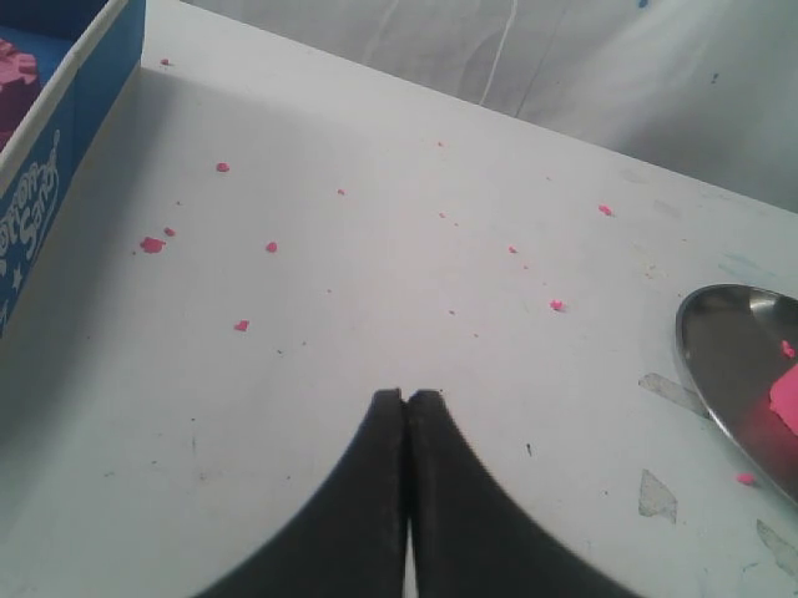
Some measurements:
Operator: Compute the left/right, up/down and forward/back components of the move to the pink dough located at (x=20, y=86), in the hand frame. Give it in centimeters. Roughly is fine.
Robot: left 24 cm, up 4 cm, forward 31 cm
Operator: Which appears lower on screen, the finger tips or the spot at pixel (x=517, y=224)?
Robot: the finger tips
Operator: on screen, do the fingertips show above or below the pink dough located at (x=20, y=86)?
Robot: below
